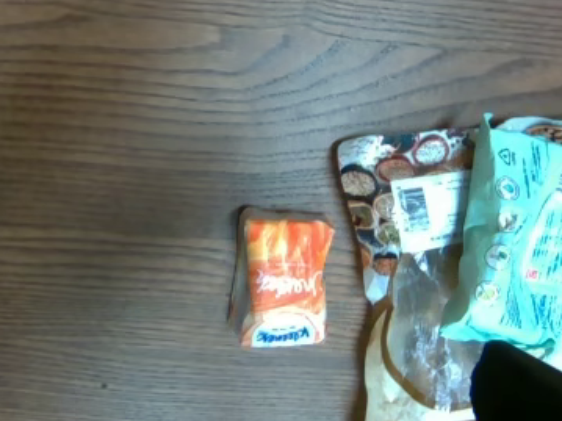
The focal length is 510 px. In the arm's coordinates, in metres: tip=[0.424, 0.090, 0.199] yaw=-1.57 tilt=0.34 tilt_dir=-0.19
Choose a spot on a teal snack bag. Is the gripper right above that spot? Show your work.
Teal snack bag: at (536, 160)
Going straight down, the gripper lands at: (201, 198)
Error right in the picture ≈ 0.173 m
Error up in the picture ≈ 0.027 m
Picture right, in the arm's axes = (cos(yaw), sin(yaw)) = (cos(-1.57), sin(-1.57)) = (0.001, -1.000)
Picture up, in the arm's axes = (-sin(yaw), cos(yaw)) = (1.000, 0.001)
Move = error right × picture right + error up × picture up = 0.173 × (0.001, -1.000) + 0.027 × (1.000, 0.001) = (0.027, -0.173) m
Goal = tip + move = (0.424, 0.090) + (0.027, -0.173) = (0.451, -0.083) m
Distance to move = √(0.027² + (-0.173)²) = 0.175 m
Lined up (within 0.02 m)? 0.175 ≥ 0.02, so no
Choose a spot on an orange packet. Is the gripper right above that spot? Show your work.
Orange packet: at (279, 290)
Going straight down, the gripper lands at: (201, 198)
Error right in the picture ≈ 0.042 m
Error up in the picture ≈ -0.046 m
Picture right, in the arm's axes = (cos(yaw), sin(yaw)) = (cos(-1.57), sin(-1.57)) = (0.001, -1.000)
Picture up, in the arm's axes = (-sin(yaw), cos(yaw)) = (1.000, 0.001)
Move = error right × picture right + error up × picture up = 0.042 × (0.001, -1.000) + (-0.046) × (1.000, 0.001) = (-0.046, -0.042) m
Goal = tip + move = (0.424, 0.090) + (-0.046, -0.042) = (0.378, 0.048) m
Distance to move = √((-0.046)² + (-0.042)²) = 0.062 m
Lined up (within 0.02 m)? 0.062 ≥ 0.02, so no
